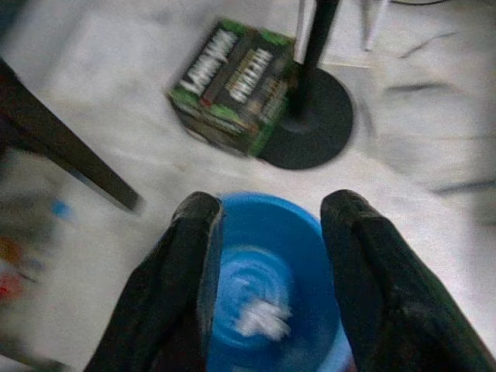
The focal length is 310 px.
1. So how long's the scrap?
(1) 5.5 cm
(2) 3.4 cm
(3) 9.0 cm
(3)
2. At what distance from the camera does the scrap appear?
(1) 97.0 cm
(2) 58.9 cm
(2)
